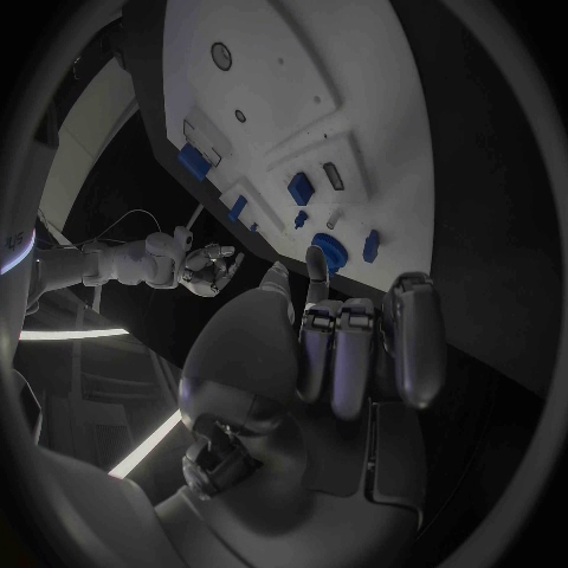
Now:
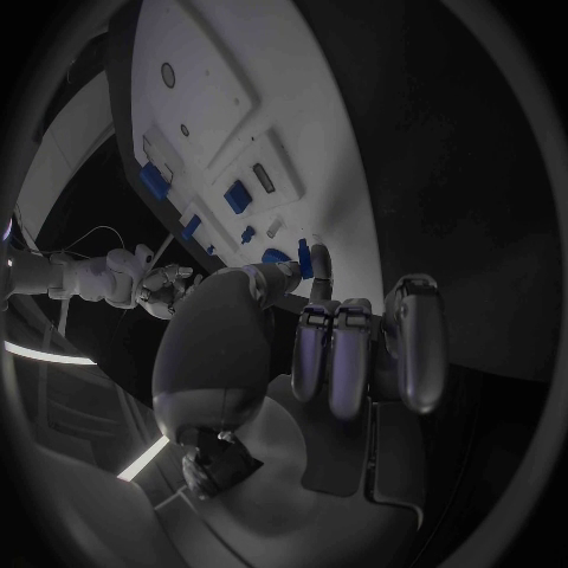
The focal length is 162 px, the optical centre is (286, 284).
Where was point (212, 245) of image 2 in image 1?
[255, 223]
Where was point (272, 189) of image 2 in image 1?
[341, 188]
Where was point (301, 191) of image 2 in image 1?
[370, 193]
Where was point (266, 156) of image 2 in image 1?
[341, 158]
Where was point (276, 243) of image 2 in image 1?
[331, 231]
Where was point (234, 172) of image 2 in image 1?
[300, 165]
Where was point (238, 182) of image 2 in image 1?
[302, 175]
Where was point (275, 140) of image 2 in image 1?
[352, 144]
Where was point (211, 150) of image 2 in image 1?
[273, 140]
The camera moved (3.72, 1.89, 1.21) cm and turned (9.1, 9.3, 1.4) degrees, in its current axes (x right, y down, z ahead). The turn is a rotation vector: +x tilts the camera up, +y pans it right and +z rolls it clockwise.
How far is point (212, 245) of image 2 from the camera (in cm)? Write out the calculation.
Same point in image 1: (255, 223)
Lens distortion: too large to triangulate
Depth ~ 31.7 cm
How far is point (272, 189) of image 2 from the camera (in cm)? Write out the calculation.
Same point in image 1: (341, 188)
Lens distortion: too large to triangulate
Depth ~ 13.2 cm
